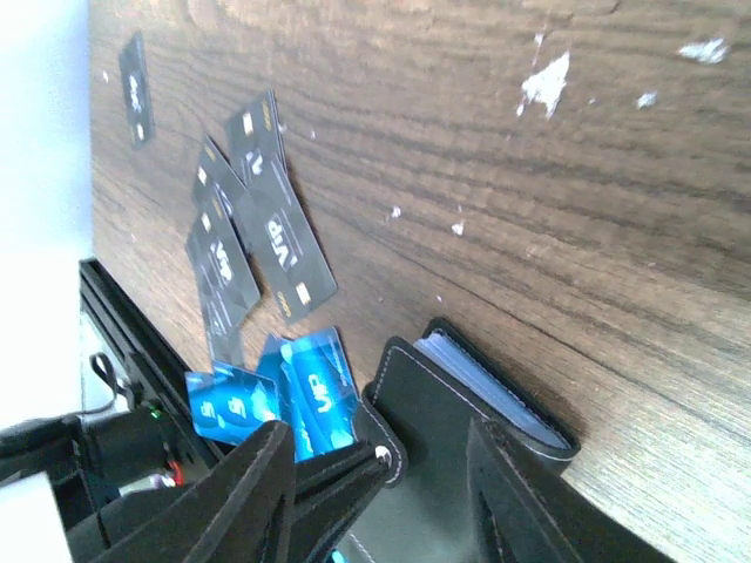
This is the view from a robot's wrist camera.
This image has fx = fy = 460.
Left or right: which way must the jaws travel to line up with the dark card located at column 136, row 96? Answer: left
Along the tool's pointing axis, how far past the tip is the dark card located at column 136, row 96? Give it in cm. Digits only. Answer: 34.6
how much up/down does the arm need to go, in the gripper frame, to face the dark card located at column 136, row 96 straight on
Give it in cm. Answer: up 5.0
